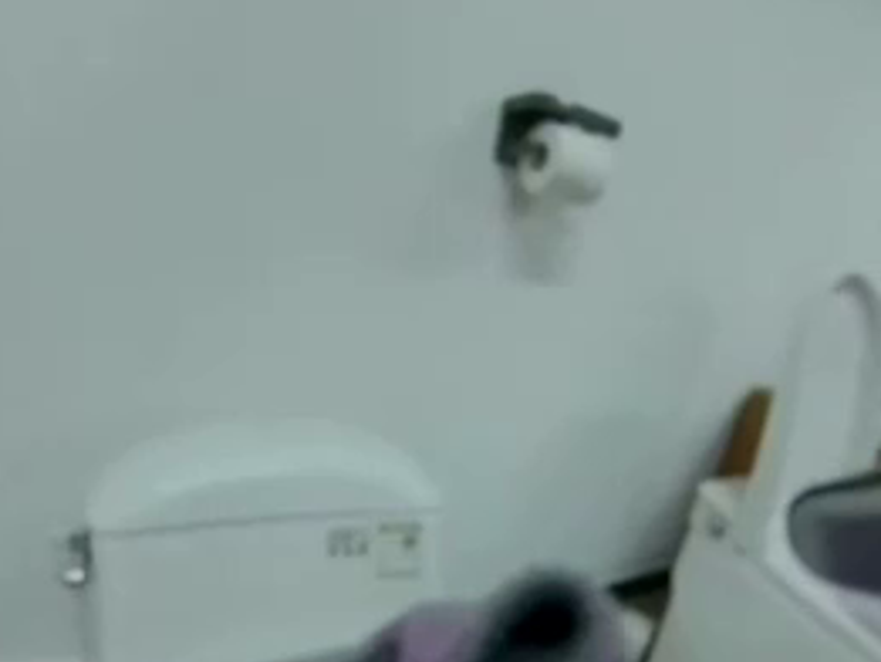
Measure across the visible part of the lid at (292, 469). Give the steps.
Actual size ≈ 32.8 cm
Edges: (99, 485), (409, 460)
Size in the image = √((409 - 99)² + (485 - 460)²) = 311 px
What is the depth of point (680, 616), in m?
0.945
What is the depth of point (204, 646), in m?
0.471
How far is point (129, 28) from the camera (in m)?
0.492
